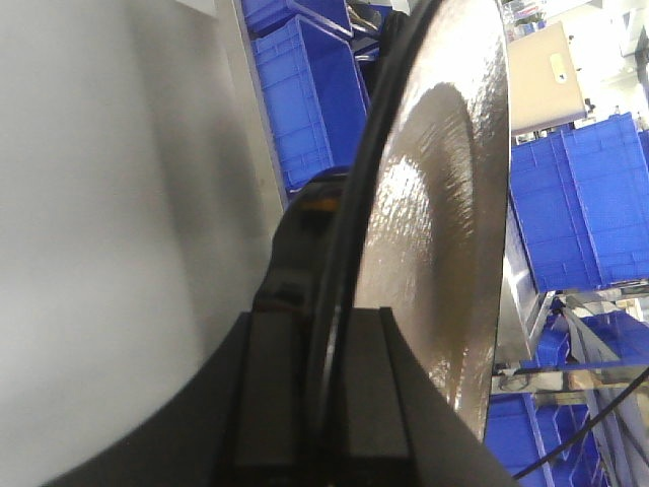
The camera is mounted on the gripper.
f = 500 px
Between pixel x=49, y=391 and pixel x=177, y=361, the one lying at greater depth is pixel x=177, y=361.
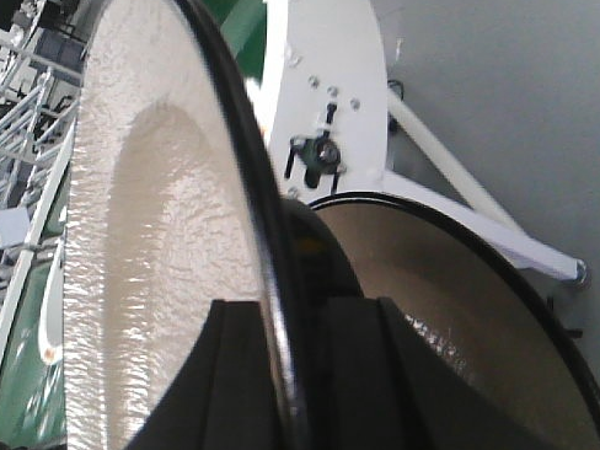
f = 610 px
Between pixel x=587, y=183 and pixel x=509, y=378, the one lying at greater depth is pixel x=587, y=183.
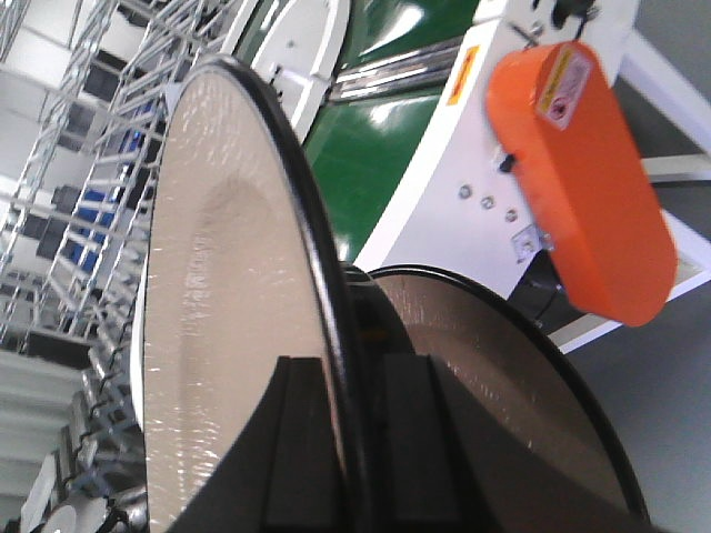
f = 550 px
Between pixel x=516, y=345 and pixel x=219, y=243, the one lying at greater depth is pixel x=516, y=345.
